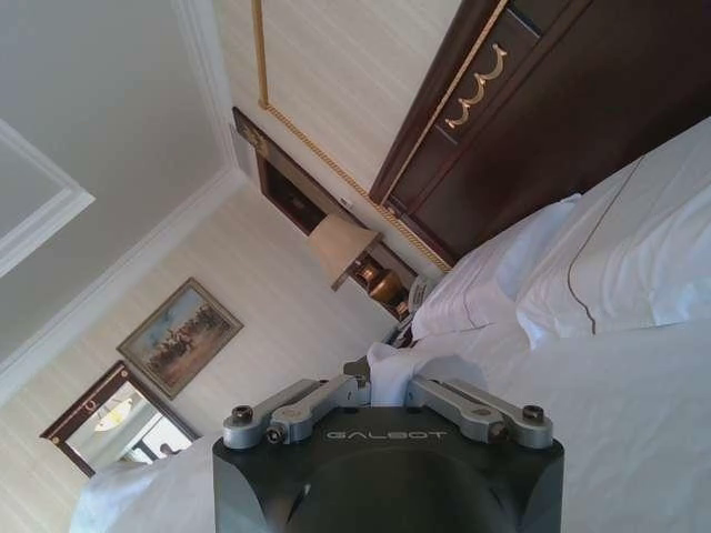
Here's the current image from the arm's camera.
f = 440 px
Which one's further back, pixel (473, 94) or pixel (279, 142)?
Between pixel (473, 94) and pixel (279, 142), the one lying at greater depth is pixel (279, 142).
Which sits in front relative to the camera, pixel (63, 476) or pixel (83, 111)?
When pixel (63, 476) and pixel (83, 111) are compared by distance to the camera, the closer is pixel (83, 111).
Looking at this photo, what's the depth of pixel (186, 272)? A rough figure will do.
Pixel (186, 272) is at a depth of 3.6 metres.
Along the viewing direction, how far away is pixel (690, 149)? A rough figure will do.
The depth of pixel (690, 149) is 0.7 metres.
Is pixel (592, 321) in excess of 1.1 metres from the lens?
nope
